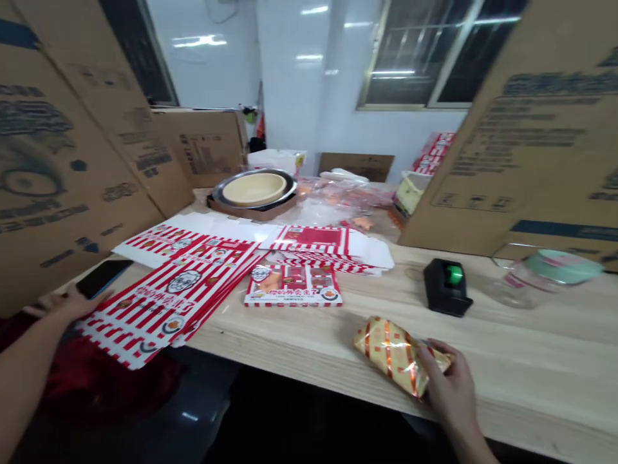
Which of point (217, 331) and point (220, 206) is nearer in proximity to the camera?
point (217, 331)

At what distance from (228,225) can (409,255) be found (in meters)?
0.591

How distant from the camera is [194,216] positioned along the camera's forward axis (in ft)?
2.455

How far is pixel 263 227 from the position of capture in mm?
656

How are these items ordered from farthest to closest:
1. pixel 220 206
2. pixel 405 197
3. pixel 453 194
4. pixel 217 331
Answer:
pixel 220 206, pixel 405 197, pixel 453 194, pixel 217 331

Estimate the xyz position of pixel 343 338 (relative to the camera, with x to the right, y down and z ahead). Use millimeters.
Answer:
(61, 260, 383)

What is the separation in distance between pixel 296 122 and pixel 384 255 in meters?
1.816

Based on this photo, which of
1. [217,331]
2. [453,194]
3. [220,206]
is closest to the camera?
[217,331]

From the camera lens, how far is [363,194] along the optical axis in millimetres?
923

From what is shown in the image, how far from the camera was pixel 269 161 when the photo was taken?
3.090 feet

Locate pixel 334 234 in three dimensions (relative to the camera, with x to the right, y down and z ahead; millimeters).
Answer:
(72, 9, 589)

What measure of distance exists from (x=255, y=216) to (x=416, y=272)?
0.562 meters

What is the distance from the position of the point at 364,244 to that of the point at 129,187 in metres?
0.726

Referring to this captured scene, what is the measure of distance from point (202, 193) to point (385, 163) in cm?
196.6

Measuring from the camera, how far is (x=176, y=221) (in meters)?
0.700

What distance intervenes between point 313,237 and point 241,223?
28.2cm

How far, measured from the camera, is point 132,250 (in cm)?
54.7

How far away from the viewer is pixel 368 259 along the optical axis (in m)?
0.517

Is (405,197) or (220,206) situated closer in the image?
(405,197)

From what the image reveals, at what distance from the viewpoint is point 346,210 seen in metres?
0.835

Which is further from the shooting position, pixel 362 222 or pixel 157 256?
pixel 362 222

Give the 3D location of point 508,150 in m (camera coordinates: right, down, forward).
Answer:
(0.390, -0.215, 0.429)

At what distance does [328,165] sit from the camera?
2043 mm
